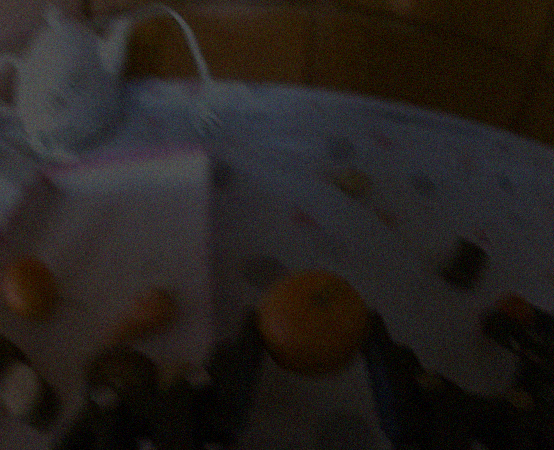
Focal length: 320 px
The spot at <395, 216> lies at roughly 11 inches from the camera.
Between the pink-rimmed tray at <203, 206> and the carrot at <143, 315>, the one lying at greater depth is the pink-rimmed tray.
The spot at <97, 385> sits 5 inches from the camera.
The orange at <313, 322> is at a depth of 4 inches.
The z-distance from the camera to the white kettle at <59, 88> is 11 inches.
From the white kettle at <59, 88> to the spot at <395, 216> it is 16 inches.
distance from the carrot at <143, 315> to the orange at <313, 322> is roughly 4 inches
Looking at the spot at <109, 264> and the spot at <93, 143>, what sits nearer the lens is the spot at <109, 264>.
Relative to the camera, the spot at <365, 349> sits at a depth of 4 inches.
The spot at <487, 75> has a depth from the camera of 15 inches.
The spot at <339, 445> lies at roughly 5 inches from the camera.
